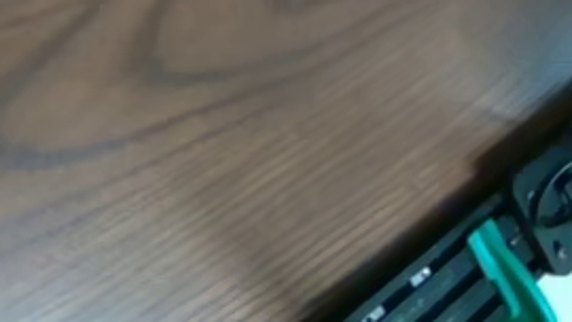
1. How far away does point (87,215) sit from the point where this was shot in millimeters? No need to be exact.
327 millimeters.
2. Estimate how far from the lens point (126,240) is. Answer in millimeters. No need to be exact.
336 millimeters.
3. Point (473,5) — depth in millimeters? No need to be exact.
477 millimeters.
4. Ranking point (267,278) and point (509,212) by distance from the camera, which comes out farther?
Point (509,212).
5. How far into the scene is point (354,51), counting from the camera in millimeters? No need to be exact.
422 millimeters.
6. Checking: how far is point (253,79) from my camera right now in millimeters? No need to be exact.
383 millimeters.
